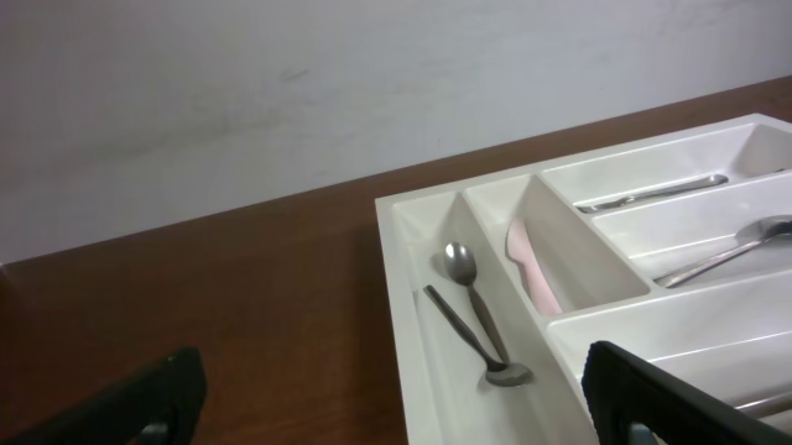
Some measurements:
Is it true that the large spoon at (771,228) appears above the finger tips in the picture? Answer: Yes
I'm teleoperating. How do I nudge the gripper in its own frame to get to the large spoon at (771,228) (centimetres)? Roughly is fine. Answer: right: 32, down: 8, forward: 24
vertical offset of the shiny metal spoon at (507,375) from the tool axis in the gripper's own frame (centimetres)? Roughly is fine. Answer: down: 14
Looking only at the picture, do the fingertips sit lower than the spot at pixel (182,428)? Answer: No
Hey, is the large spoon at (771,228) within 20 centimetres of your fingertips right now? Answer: No
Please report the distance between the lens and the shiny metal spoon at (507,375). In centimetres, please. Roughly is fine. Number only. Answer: 27
